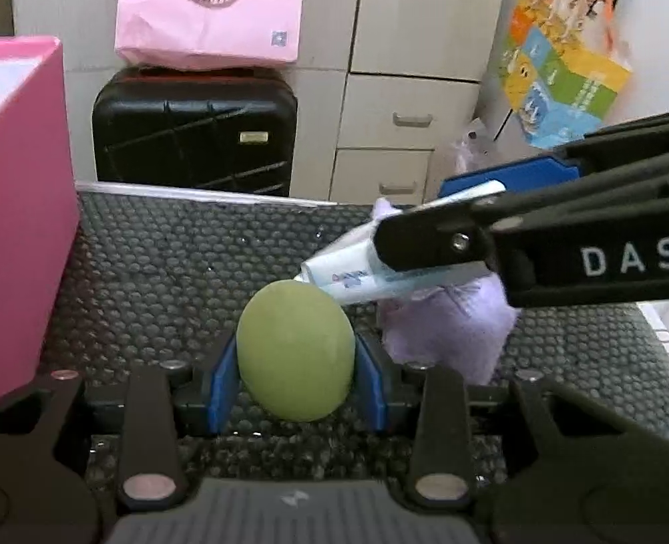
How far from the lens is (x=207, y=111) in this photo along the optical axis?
76.5 centimetres

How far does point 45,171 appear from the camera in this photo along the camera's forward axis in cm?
19.6

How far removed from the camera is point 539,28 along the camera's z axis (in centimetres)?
73.7

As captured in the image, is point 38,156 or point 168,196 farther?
point 168,196

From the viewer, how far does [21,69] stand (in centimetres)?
19.7

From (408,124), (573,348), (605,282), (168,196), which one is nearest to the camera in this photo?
(605,282)

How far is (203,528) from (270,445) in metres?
0.14

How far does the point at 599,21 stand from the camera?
67.1 cm

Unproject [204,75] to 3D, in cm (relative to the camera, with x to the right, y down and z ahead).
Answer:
(-22.7, -34.4, 81.1)

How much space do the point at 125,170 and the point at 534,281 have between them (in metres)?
0.82

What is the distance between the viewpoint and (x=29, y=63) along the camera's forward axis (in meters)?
0.20

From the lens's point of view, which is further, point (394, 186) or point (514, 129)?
point (394, 186)

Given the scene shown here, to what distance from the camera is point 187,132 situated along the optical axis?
0.77 m

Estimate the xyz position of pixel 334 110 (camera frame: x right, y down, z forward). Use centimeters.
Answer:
(0.4, -35.9, 107.5)

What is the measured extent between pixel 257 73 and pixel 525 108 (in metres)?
0.49

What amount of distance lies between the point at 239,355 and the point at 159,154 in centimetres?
73.6

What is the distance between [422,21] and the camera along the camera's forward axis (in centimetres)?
98.1

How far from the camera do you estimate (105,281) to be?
0.24m

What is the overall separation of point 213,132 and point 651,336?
706 millimetres

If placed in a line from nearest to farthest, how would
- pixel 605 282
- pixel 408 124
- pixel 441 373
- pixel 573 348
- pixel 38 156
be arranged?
pixel 605 282 < pixel 441 373 < pixel 38 156 < pixel 573 348 < pixel 408 124

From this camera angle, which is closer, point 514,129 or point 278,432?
point 278,432

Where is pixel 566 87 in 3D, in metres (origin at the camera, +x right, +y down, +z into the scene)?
(0.370, -0.277, 0.685)

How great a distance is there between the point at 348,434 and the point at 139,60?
0.79 metres
